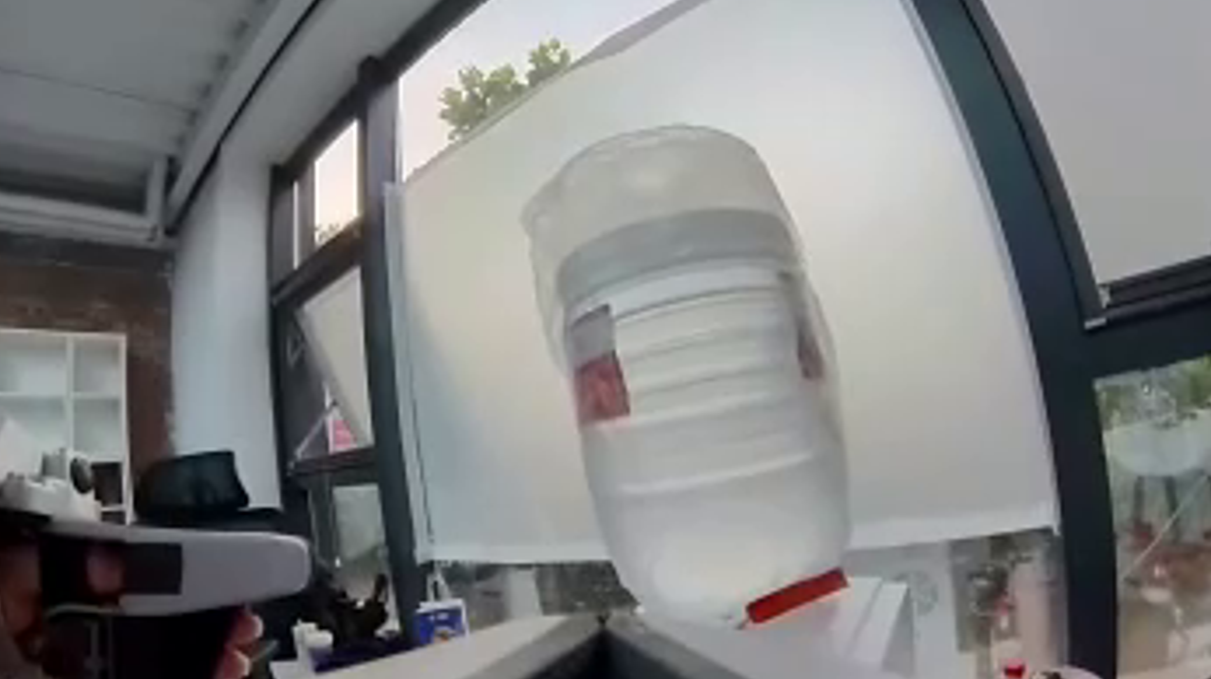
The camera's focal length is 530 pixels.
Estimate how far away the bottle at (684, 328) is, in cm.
46.1
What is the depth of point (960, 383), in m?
0.765
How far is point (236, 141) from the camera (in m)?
2.036
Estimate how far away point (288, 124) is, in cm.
202.8
